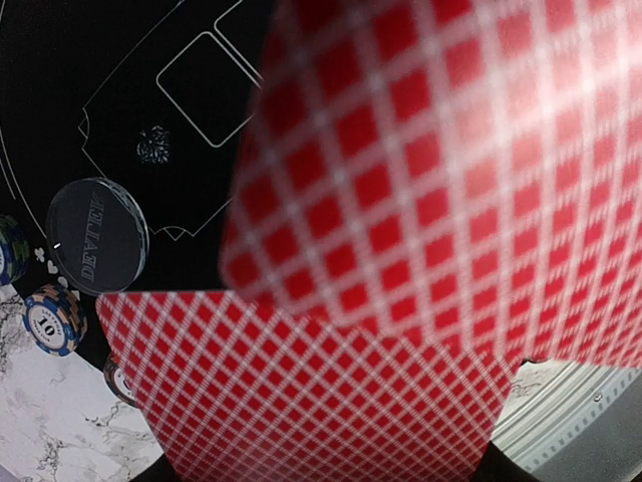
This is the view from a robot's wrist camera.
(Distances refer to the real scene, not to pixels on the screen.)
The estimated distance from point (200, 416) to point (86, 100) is 6 inches.
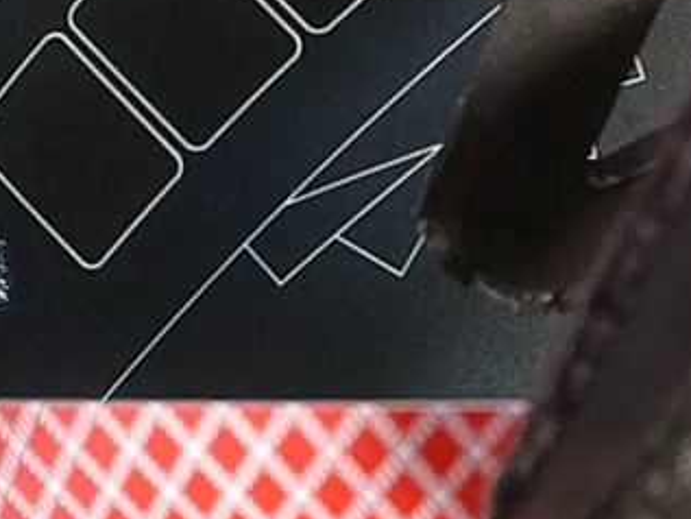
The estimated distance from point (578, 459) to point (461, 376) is 5 inches.
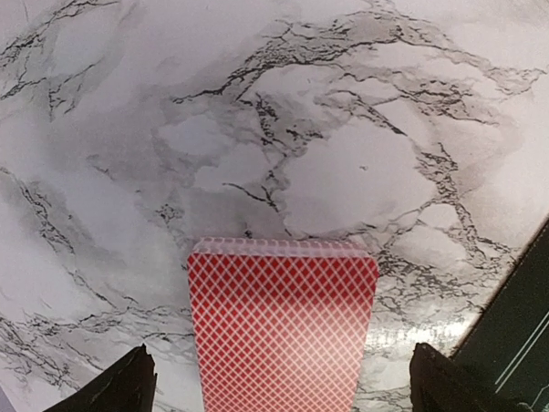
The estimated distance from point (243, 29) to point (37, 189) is 5 inches.
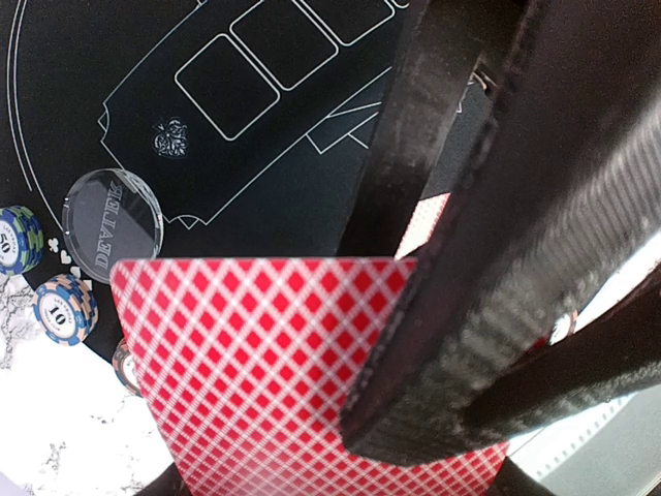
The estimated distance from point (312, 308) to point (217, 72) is 6 inches.
